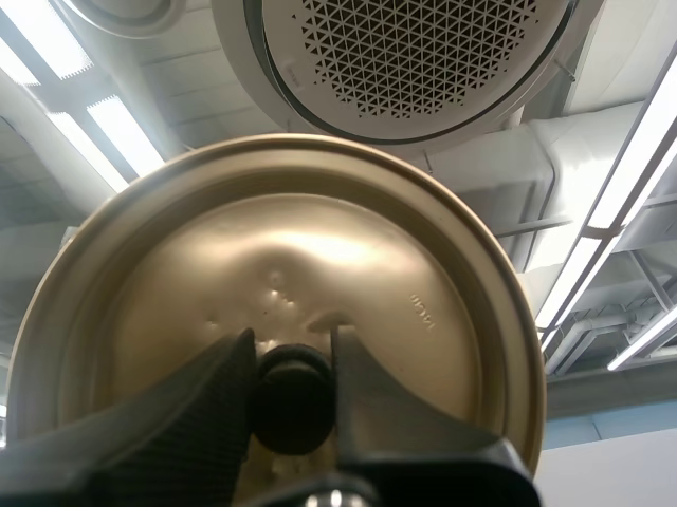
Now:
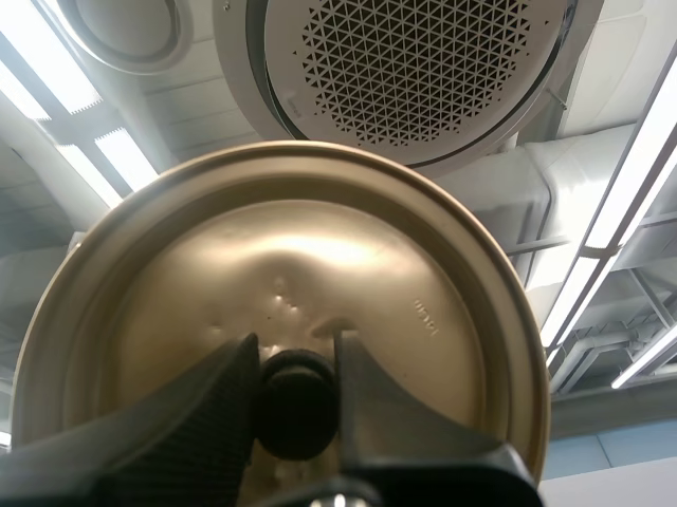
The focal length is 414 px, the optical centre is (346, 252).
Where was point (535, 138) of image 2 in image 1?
[540, 115]
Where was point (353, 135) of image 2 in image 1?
[354, 106]
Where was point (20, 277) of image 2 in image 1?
[17, 252]
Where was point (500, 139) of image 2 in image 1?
[505, 113]
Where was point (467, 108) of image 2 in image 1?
[471, 78]
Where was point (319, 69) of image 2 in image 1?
[319, 34]
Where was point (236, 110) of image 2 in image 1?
[234, 83]
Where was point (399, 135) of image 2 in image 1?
[401, 107]
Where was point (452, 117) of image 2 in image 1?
[456, 88]
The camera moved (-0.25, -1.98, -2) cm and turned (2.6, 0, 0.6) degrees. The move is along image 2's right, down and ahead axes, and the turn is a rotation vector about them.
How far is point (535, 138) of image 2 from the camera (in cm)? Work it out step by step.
Same point in image 1: (540, 115)
Lens distortion: small
With the camera's turn undone = (540, 115) rotated by (-2.6, 0, -0.6) degrees = (536, 134)
Parallax in y = 134 − 138 = -4 px, too small to triangulate
Depth ≈ 197.6 cm
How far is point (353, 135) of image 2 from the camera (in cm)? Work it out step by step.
Same point in image 1: (354, 106)
Lens distortion: small
With the camera's turn undone = (354, 106) rotated by (-2.6, 0, -0.6) degrees = (352, 127)
Parallax in y = 127 − 135 = -8 px, too small to triangulate
Depth ≈ 119.2 cm
